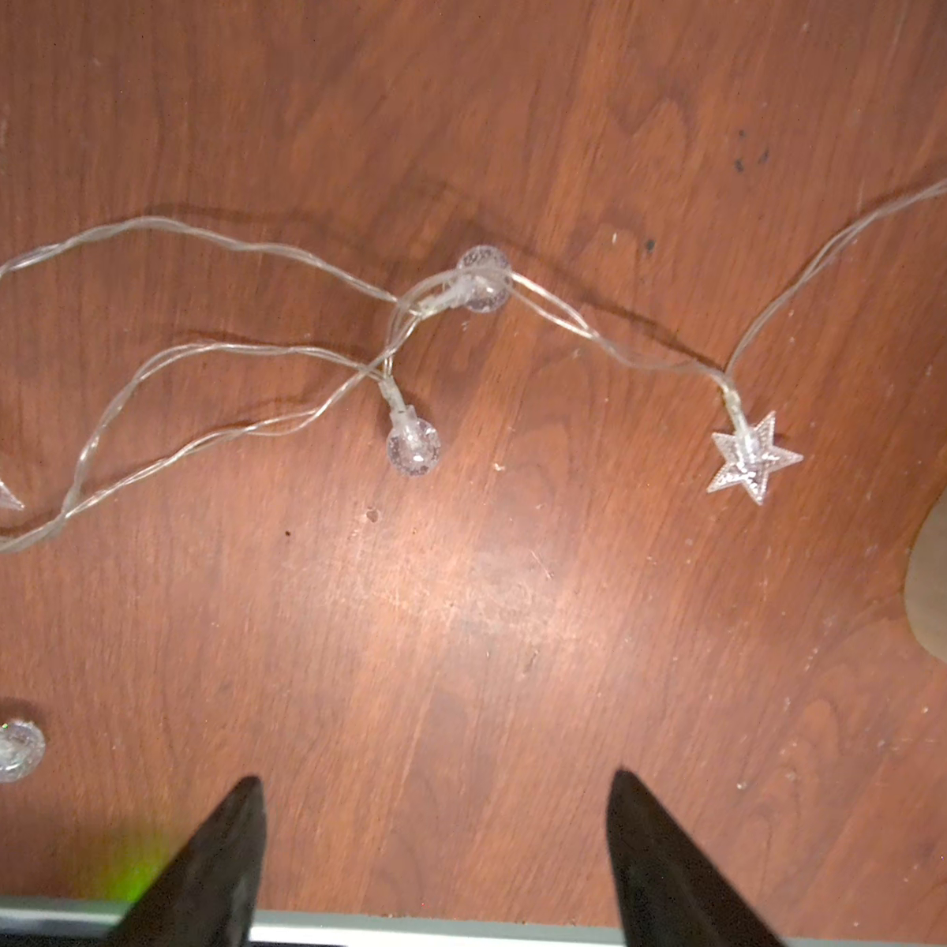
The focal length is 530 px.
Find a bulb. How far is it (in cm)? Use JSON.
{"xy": [413, 442], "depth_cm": 16.0}
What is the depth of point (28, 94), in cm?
12.6
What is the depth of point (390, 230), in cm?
14.7
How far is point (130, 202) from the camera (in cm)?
13.6
